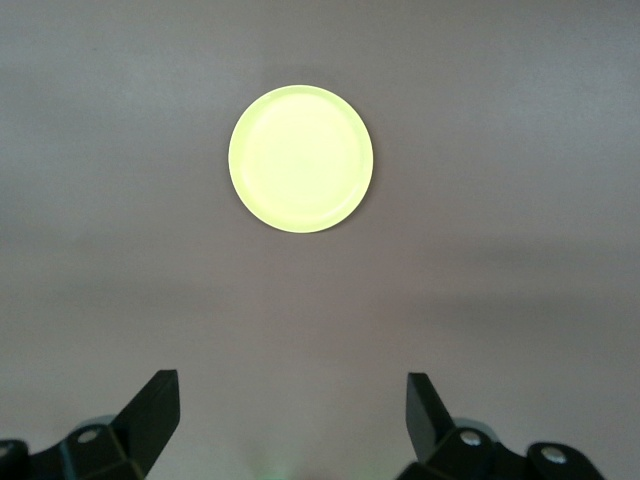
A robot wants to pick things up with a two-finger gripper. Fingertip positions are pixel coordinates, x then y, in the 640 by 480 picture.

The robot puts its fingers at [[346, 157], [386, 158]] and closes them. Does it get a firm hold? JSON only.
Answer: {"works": true}

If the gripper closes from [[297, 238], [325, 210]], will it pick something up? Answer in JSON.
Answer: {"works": false, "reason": "slips"}

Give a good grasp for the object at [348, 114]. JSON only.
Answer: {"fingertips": [[308, 204], [313, 243]]}

